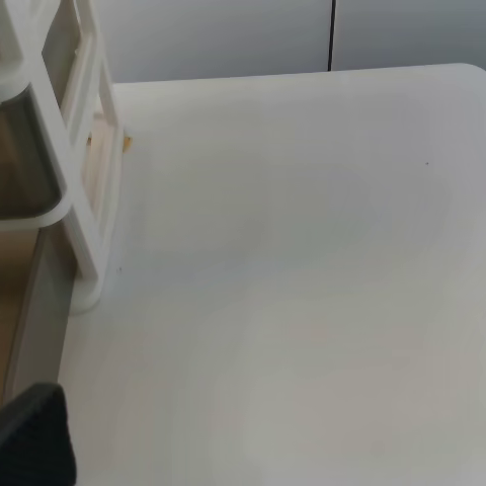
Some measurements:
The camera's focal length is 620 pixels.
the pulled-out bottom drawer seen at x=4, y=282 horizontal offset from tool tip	18cm left
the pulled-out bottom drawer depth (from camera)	45cm
